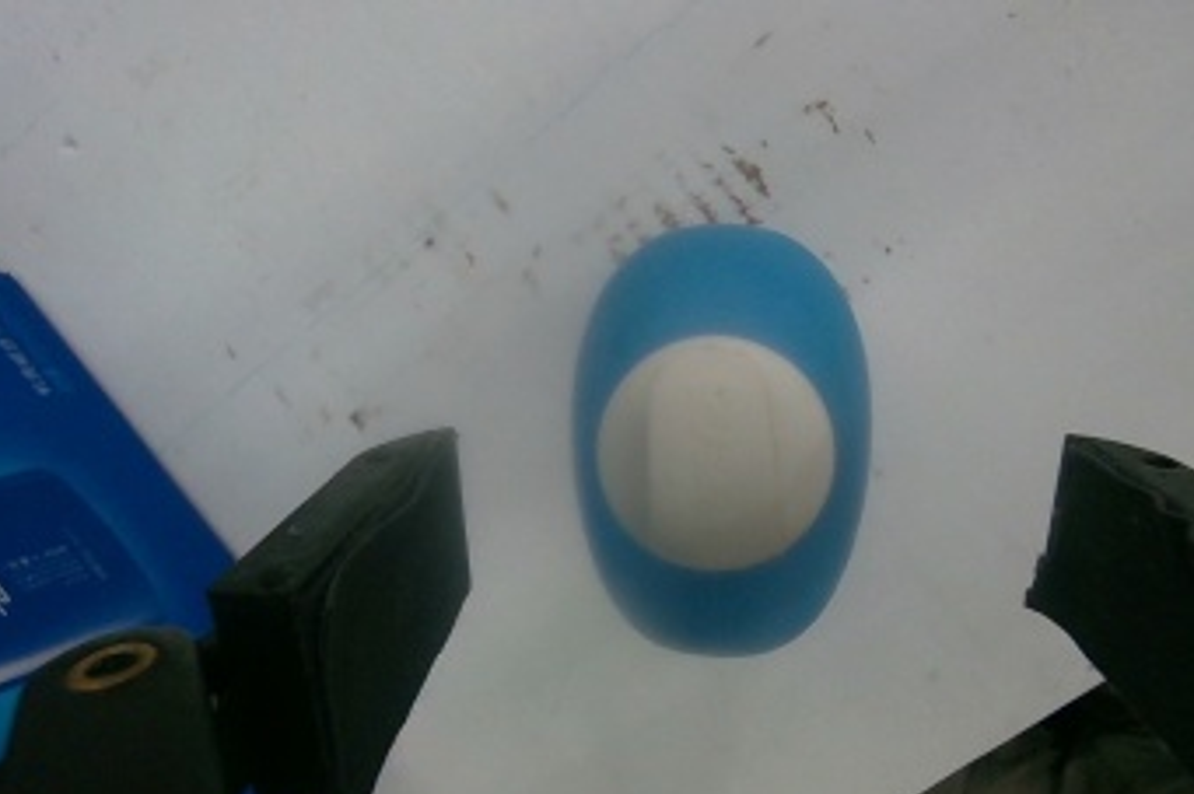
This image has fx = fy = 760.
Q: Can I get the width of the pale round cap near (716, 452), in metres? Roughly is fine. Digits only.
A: 0.03
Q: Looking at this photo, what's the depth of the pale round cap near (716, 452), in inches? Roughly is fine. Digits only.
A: 4
